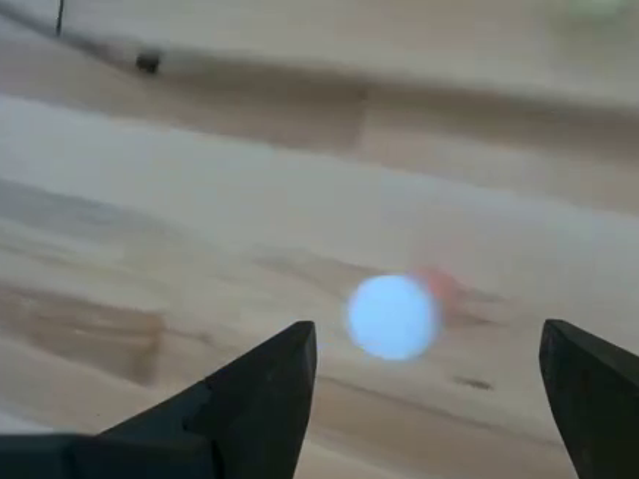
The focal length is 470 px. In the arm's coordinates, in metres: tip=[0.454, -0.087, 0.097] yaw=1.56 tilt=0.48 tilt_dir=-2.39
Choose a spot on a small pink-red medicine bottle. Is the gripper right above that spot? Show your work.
Small pink-red medicine bottle: pixel (390, 317)
Going straight down, the gripper lands at: (489, 299)
Offset right in the image ≈ -0.023 m
Offset up in the image ≈ 0.000 m
Image right, in the arm's axes = (cos(yaw), sin(yaw)) = (cos(1.56), sin(1.56)) = (0.011, 1.000)
Image up, in the arm's axes = (-sin(yaw), cos(yaw)) = (-1.000, 0.011)
Move = offset right · image right + offset up · image up = -0.023 · (0.011, 1.000) + 0.000 · (-1.000, 0.011) = (0.000, -0.023) m
New position = tip + move = (0.454, -0.087) + (0.000, -0.023) = (0.454, -0.110) m
Length of the move = √(0.000² + (-0.023)²) = 0.023 m
Lined up (within 0.02 m)? 0.023 ≥ 0.02, so no
